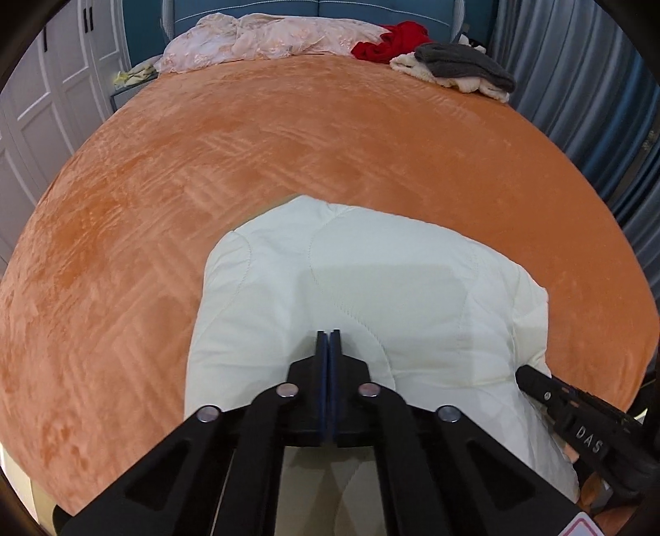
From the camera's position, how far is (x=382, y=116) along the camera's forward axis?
17.24 inches

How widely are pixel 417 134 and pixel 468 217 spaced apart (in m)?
0.223

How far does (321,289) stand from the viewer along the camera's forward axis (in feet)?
0.452

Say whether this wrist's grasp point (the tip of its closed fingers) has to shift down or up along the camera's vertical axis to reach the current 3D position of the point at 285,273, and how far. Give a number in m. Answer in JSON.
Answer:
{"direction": "up", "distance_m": 0.037}

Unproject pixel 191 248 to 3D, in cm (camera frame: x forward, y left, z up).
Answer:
(24.5, 15.0, 3.1)

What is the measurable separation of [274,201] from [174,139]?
12.21 inches

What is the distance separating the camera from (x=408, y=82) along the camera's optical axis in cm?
66.2

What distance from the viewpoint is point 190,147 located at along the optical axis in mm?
353

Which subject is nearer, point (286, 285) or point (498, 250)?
point (286, 285)

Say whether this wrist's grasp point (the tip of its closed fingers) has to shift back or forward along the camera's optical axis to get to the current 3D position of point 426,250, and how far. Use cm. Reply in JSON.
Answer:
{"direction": "forward", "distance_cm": 3.8}

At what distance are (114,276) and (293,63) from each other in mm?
956

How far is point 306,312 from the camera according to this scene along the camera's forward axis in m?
0.129

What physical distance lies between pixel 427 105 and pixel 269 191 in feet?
1.751

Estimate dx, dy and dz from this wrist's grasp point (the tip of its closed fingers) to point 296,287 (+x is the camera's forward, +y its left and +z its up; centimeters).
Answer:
(0.6, 1.8, 2.9)

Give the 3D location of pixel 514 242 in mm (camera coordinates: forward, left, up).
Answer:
(279, -248, 47)

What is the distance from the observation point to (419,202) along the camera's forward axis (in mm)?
299

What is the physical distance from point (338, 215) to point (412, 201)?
0.560 ft

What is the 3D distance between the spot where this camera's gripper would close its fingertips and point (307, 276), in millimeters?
39

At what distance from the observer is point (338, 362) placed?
9.3cm

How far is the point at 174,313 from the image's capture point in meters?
0.205

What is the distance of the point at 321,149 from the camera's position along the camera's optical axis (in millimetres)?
349

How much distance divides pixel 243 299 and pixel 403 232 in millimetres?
114

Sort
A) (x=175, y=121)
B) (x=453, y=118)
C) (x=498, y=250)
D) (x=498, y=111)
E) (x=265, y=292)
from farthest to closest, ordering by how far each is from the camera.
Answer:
(x=498, y=111), (x=453, y=118), (x=175, y=121), (x=498, y=250), (x=265, y=292)

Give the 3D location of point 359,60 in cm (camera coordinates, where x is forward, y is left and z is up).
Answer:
(80.3, -12.0, 93.1)

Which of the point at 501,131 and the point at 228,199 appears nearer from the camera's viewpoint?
the point at 228,199

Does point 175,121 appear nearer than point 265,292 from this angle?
No

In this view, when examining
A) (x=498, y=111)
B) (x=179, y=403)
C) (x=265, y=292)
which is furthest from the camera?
(x=498, y=111)
